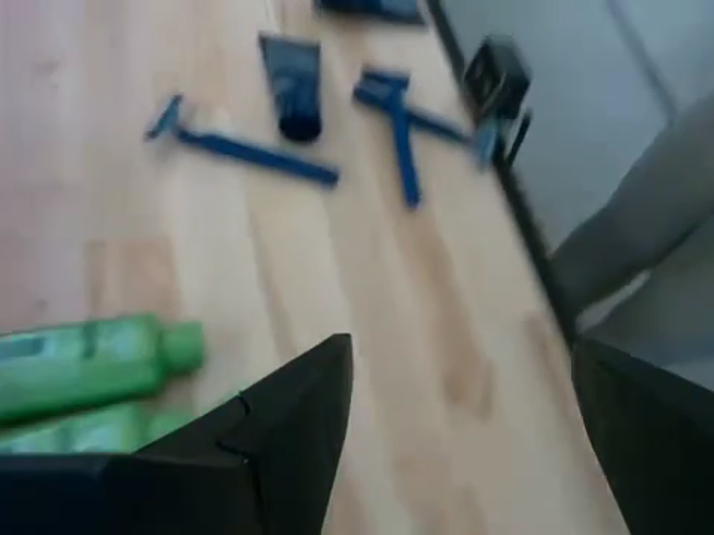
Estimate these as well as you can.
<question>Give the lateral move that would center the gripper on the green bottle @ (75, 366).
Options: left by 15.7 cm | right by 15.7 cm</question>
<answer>left by 15.7 cm</answer>
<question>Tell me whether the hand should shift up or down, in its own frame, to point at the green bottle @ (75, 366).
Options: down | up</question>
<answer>down</answer>
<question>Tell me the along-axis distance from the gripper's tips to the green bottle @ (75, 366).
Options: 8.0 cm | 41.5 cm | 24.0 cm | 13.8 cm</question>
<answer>8.0 cm</answer>
